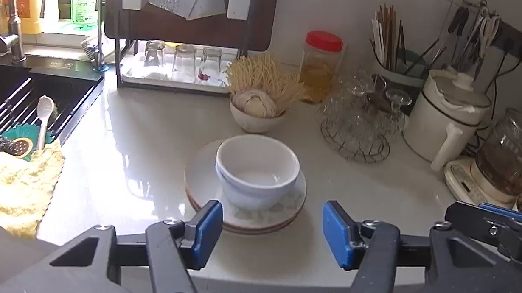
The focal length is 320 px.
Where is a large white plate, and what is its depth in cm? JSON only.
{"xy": [202, 184], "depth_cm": 47.6}
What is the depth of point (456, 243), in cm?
8.3
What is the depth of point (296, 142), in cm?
65.8
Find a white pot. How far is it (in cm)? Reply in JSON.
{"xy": [440, 129], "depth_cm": 65.5}
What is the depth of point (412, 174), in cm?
65.5
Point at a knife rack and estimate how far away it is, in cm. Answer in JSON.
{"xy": [147, 23], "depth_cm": 67.1}
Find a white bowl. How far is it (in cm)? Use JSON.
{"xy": [256, 168], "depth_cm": 51.2}
